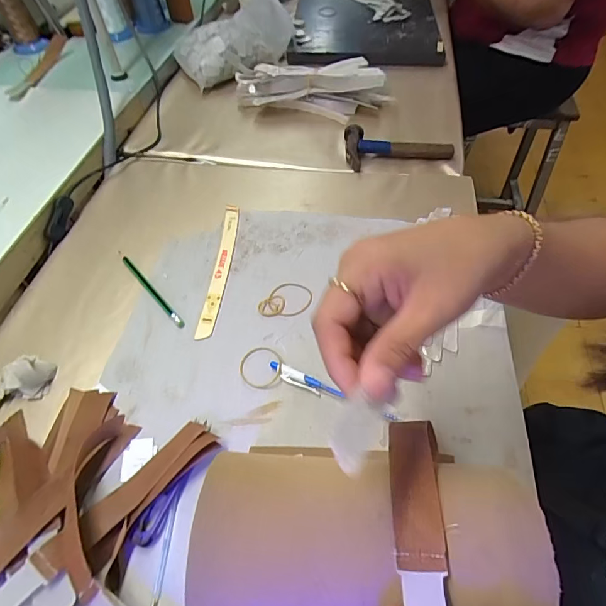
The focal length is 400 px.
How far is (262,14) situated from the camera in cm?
71.4

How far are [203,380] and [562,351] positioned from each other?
52.9cm

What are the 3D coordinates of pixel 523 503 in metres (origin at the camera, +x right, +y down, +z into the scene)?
(0.119, 0.108, 0.217)

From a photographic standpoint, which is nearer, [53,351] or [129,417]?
[129,417]

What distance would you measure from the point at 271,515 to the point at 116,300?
0.333m

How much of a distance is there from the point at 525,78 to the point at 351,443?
104.9 centimetres

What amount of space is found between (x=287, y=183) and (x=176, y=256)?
0.617 ft

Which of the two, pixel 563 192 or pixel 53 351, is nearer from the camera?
pixel 53 351

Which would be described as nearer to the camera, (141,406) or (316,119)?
(141,406)

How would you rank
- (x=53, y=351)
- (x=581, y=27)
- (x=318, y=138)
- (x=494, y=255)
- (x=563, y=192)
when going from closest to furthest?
1. (x=494, y=255)
2. (x=53, y=351)
3. (x=318, y=138)
4. (x=581, y=27)
5. (x=563, y=192)

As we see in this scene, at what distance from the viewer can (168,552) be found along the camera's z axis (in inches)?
12.29

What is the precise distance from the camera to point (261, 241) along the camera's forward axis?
0.502 meters

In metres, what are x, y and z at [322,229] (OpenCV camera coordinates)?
(0.024, -0.092, 0.505)

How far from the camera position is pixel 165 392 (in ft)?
1.281

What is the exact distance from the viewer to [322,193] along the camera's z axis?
54.8 centimetres

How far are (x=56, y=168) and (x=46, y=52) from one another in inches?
8.63

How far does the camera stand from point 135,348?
0.421m

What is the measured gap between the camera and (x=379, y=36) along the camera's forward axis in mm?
816

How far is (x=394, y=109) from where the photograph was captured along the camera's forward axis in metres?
0.694

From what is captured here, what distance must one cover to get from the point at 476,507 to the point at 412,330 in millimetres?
107

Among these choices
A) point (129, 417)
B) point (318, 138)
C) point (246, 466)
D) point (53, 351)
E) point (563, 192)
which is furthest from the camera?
point (563, 192)

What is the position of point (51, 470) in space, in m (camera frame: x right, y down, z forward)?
(-0.209, 0.139, 0.335)

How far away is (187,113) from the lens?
67.1 cm
